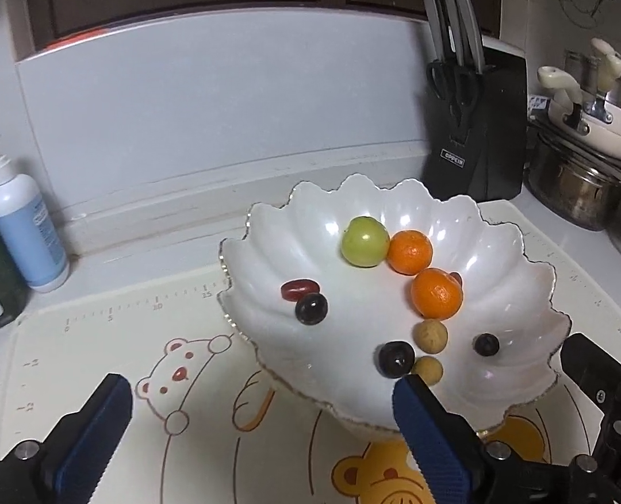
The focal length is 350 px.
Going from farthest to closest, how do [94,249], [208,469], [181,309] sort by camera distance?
[94,249]
[181,309]
[208,469]

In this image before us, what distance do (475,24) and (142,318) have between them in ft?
1.53

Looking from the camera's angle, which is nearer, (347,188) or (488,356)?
(488,356)

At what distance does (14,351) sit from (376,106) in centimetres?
52.8

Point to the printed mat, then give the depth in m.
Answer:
[209,494], 0.180 m

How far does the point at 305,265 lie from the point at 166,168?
0.20 m

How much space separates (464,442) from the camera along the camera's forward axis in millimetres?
72

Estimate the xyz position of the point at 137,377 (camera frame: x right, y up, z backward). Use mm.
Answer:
(-138, -100, -247)

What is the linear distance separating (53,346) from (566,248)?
65.2 centimetres

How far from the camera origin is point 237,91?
369 millimetres

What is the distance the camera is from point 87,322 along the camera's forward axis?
0.29 metres

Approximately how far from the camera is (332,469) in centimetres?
20.1

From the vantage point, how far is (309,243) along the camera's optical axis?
350 millimetres

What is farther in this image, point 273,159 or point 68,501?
point 273,159

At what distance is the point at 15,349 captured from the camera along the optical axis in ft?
0.82

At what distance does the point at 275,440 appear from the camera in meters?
0.22

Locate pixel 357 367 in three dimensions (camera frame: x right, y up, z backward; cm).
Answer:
(3.7, -8.7, -25.9)

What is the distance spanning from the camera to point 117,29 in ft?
0.89
